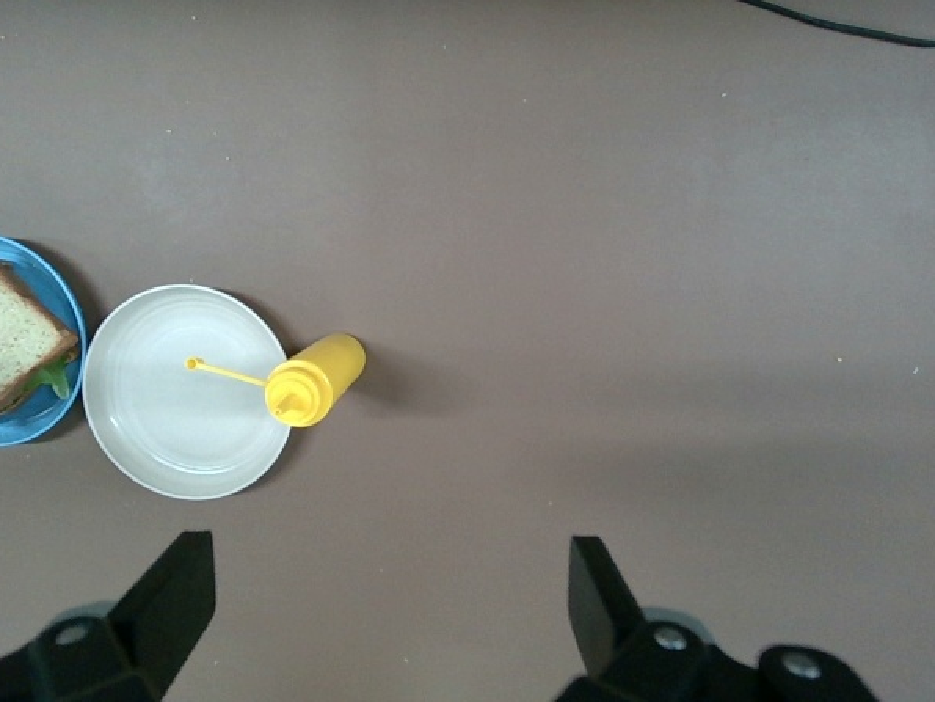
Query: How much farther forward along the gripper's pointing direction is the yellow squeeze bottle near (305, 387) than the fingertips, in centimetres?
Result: 24.4 cm
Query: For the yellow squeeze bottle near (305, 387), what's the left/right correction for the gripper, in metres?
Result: 0.075 m to the left
